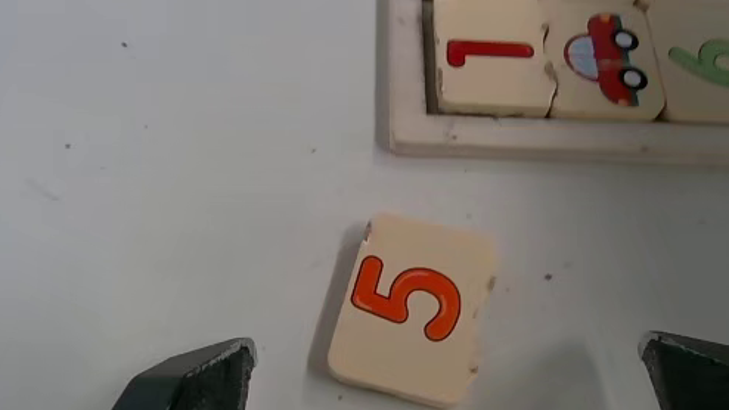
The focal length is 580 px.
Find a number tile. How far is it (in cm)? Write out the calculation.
Pixel: (403, 342)
Endpoints: (394, 394), (439, 226)
Span in pixels = sqrt((439 - 394)^2 + (394 - 226)^2) = 174 px
Actual span ≈ 3.6 cm
Depth = focal length * actual span / span in pixels = 580 * 3.6 / 174 = 12.0 cm
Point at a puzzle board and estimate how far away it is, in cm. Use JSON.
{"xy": [698, 52], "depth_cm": 14.3}
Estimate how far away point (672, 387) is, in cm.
9.2
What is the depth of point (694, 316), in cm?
12.0
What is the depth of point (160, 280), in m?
0.12
